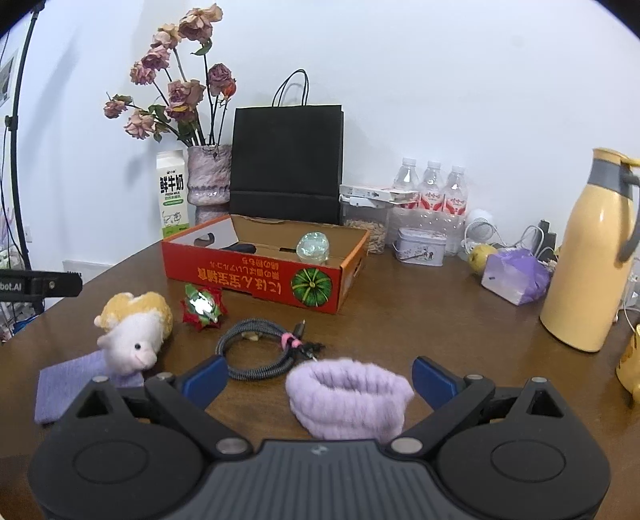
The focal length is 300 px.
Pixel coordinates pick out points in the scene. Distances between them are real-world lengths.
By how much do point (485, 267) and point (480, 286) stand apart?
4.5 centimetres

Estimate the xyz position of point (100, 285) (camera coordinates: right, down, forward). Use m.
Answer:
(-0.429, -0.006, 0.463)

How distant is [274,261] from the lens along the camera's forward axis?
0.41 m

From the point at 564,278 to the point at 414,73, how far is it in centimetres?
57.5

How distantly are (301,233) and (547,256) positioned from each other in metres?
0.65

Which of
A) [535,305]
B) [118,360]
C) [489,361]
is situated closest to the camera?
[118,360]

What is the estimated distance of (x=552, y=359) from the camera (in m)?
0.32

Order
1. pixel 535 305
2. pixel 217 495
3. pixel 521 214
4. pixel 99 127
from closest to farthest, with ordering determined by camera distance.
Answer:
pixel 217 495, pixel 535 305, pixel 521 214, pixel 99 127

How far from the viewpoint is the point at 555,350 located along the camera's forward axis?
0.34 metres

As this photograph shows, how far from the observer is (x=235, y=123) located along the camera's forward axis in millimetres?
588

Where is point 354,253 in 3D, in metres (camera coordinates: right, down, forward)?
(0.050, -0.053, 0.445)

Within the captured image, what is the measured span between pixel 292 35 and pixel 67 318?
81.0 cm

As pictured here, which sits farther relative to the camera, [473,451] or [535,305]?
[535,305]

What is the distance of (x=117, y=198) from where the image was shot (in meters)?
0.82

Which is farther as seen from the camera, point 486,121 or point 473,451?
point 486,121

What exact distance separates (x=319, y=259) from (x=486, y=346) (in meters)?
0.33

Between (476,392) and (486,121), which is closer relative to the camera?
(476,392)

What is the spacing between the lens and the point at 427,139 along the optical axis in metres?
0.63

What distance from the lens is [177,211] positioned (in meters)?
0.65

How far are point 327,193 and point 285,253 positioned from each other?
0.523ft

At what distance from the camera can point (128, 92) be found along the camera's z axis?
66.1cm

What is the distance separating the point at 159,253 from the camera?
2.028 feet

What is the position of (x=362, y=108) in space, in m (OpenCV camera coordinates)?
(0.101, -0.440, 0.629)
